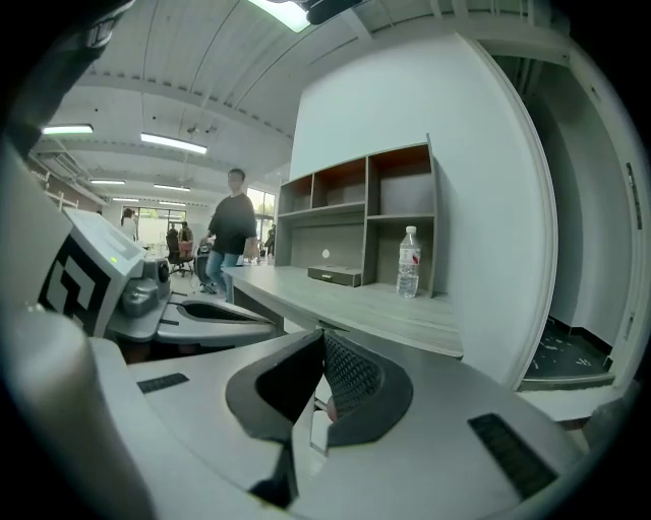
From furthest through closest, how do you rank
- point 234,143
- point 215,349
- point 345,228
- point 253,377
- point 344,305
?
point 234,143 → point 345,228 → point 344,305 → point 215,349 → point 253,377

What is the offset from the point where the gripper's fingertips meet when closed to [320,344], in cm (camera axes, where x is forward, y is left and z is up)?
(-0.9, -0.4, -0.9)

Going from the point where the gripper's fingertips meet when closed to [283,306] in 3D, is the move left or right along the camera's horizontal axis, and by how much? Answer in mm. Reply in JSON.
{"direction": "left", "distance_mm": 120}

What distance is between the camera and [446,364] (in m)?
0.163

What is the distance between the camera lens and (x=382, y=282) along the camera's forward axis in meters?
0.649

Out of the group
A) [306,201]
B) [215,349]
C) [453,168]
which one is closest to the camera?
[215,349]

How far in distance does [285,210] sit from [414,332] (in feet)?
3.193

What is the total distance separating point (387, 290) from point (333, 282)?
208mm

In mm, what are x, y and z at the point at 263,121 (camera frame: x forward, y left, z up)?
(1895, 972, 2148)

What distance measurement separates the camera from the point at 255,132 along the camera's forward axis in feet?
6.742

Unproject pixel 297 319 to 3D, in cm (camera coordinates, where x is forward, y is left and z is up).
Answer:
(40.8, 7.6, -18.1)

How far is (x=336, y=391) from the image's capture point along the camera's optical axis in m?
0.082

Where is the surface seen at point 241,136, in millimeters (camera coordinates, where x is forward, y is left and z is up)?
(2120, 1475, 2110)

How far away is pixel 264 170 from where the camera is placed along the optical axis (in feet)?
10.755

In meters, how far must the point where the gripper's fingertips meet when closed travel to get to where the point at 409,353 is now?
0.191

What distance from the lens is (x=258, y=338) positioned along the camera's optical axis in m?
0.114

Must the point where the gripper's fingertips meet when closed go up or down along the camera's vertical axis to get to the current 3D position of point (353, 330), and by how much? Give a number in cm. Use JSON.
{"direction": "down", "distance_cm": 8.2}

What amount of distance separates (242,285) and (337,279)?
0.411 m

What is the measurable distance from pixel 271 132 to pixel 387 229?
8.755ft

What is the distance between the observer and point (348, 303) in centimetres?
38.1

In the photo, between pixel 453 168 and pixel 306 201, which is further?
pixel 306 201

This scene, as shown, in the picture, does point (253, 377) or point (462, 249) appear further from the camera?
point (462, 249)

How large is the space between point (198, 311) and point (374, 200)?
66.6cm

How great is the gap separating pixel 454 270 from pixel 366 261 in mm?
351

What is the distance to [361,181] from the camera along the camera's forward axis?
2.356ft

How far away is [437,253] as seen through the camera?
52.5cm

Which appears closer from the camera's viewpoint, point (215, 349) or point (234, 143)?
point (215, 349)
